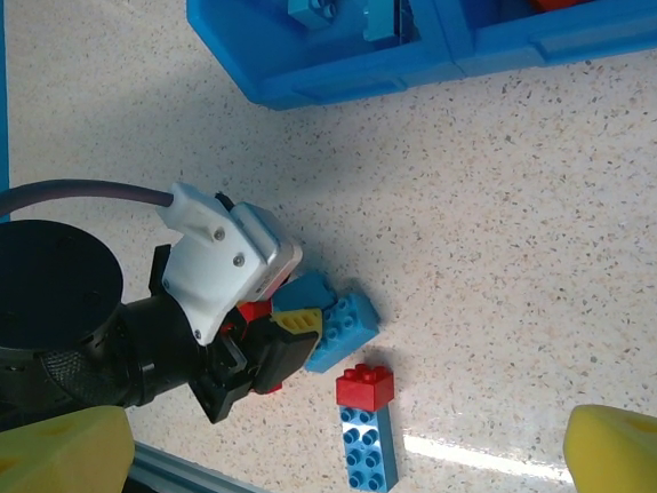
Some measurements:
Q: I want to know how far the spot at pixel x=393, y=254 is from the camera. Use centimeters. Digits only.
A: 32.9
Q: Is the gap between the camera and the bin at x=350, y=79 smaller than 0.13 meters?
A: nope
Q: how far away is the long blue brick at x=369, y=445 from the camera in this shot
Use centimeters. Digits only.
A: 31.5
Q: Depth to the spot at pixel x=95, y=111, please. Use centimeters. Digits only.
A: 54.8
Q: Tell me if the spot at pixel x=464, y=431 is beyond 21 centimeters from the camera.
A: yep
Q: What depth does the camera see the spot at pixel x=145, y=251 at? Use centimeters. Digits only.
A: 49.4
